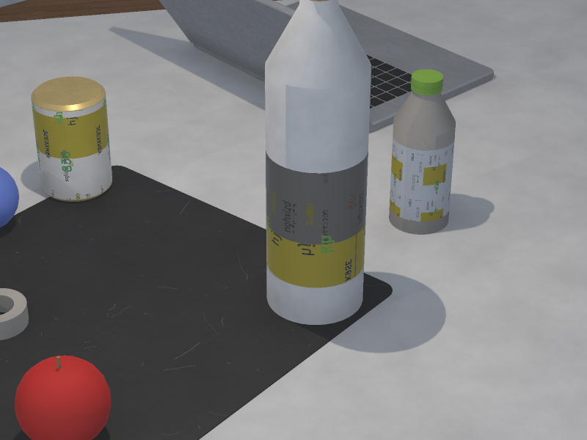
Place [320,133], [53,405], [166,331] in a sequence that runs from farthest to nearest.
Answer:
[166,331] → [320,133] → [53,405]

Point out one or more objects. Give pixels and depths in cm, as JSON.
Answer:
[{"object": "can", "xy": [72, 138], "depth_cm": 132.8}]

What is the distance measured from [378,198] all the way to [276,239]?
0.24 m

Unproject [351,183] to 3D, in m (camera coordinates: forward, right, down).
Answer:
(1.127, 0.049, -0.031)

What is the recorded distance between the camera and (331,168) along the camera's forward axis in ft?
3.64

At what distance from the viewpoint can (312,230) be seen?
44.82 inches

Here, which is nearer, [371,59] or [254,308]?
[254,308]

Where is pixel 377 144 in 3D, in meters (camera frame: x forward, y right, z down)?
(1.481, 0.093, -0.084)

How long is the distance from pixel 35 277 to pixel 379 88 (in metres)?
0.51

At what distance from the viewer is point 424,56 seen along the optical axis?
5.417ft

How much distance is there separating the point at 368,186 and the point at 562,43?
45.2cm

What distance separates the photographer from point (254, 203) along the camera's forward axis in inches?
53.99

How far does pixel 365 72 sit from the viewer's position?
42.86 inches

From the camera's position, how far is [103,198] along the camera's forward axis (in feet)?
4.52

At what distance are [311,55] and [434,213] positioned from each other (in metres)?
0.30

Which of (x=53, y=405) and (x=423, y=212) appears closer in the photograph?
(x=53, y=405)

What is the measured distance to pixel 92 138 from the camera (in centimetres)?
133.8

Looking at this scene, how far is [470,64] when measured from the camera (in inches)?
64.24
